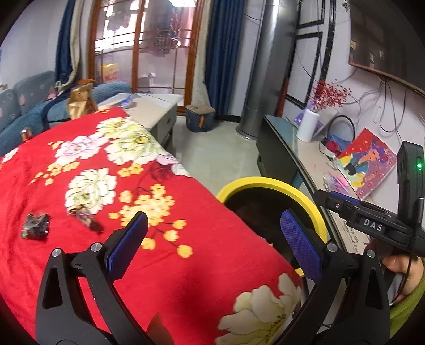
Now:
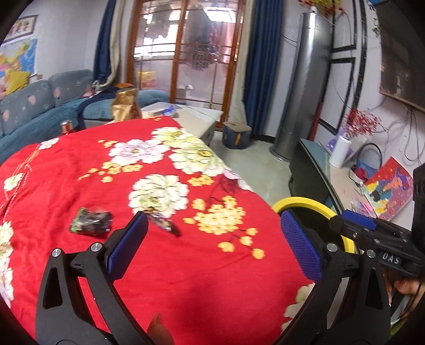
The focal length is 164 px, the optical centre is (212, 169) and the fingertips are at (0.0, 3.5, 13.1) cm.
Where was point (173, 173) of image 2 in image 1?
[105, 166]
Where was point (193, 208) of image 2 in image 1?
[120, 201]
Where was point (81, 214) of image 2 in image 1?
[27, 219]
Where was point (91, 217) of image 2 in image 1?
[33, 221]
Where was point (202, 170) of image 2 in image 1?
[133, 158]
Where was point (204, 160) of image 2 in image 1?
[139, 147]
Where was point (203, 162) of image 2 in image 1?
[137, 150]
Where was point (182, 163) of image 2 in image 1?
[116, 153]
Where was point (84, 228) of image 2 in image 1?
[29, 233]
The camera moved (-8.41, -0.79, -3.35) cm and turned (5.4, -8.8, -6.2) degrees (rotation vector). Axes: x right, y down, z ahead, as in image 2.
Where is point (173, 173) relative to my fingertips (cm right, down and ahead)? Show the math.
Match in image 1: (105, 166)
Lens distortion: too large to triangulate
Depth by eye ≈ 33.4 cm
Right of the camera = (x − centre x) × depth / focal length = (173 − 212) × 33.4 / 164 = -7.9 cm
Down from the camera = (y − centre y) × depth / focal length = (173 − 169) × 33.4 / 164 = 0.8 cm
From the fingertips = (right, down, depth) − fingertips = (-7.9, 0.8, 33.4) − (0.0, 3.5, 13.1) = (-7.9, -2.7, 20.3) cm
Between the fingers? no
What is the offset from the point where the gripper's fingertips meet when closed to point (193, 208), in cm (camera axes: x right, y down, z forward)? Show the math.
Match in image 1: (120, 201)
Lens distortion: too large to triangulate
Depth by eye ≈ 27.6 cm
Right of the camera = (x − centre x) × depth / focal length = (193 − 212) × 27.6 / 164 = -3.2 cm
Down from the camera = (y − centre y) × depth / focal length = (208 − 169) × 27.6 / 164 = 6.6 cm
From the fingertips = (right, down, depth) − fingertips = (-3.2, 6.6, 27.6) − (0.0, 3.5, 13.1) = (-3.2, 3.1, 14.5) cm
Between the fingers? no
